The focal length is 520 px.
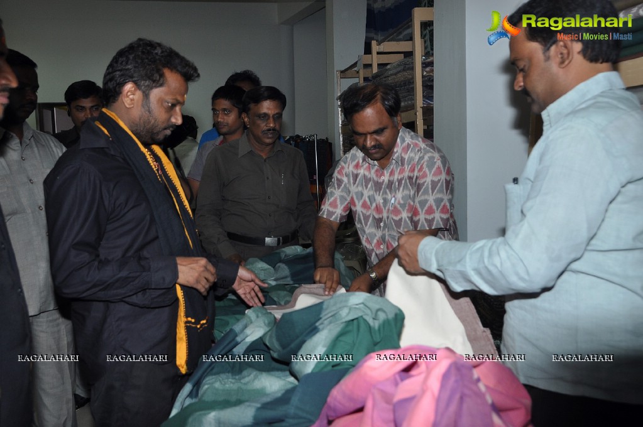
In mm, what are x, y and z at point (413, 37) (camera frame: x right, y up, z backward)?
(536, 1019, -3006)

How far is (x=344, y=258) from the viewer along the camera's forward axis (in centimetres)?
381

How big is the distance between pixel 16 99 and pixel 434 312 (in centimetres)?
237

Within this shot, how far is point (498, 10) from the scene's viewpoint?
2.54 meters

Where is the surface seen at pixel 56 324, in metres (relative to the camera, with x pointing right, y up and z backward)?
(-1.28, -0.54, -2.50)

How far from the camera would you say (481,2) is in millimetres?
2533

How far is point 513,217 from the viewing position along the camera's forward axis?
128 cm

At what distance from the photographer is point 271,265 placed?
2.40 m

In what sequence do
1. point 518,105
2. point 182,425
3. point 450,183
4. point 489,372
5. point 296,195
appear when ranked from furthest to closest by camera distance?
point 296,195 > point 518,105 > point 450,183 > point 182,425 > point 489,372

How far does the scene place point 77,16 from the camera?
7.74 meters

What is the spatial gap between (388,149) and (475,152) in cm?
59

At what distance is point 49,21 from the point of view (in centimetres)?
765

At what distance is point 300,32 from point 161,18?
2.18 m

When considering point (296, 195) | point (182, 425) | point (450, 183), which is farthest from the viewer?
point (296, 195)

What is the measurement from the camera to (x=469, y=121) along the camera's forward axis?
102 inches

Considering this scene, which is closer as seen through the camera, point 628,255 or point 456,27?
point 628,255

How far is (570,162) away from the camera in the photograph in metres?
1.07

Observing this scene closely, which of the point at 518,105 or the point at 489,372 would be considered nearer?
the point at 489,372

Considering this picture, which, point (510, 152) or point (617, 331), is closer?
point (617, 331)

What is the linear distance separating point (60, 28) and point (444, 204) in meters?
7.58

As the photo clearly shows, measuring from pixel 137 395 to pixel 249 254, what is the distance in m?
1.47

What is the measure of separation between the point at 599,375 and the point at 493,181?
63.2 inches

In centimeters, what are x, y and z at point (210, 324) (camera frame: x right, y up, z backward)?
(-39, -39, -183)
